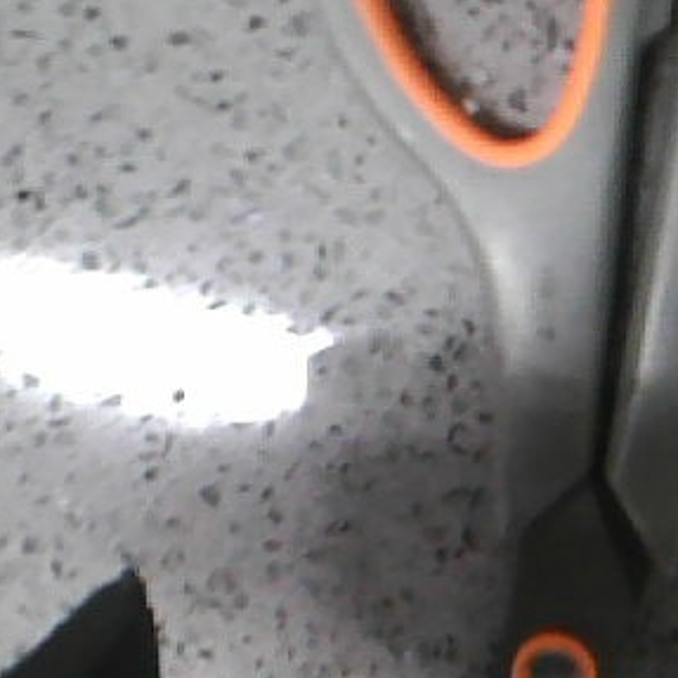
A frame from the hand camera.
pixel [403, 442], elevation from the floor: 0.0 cm
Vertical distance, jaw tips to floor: 3.5 cm
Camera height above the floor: 14.7 cm
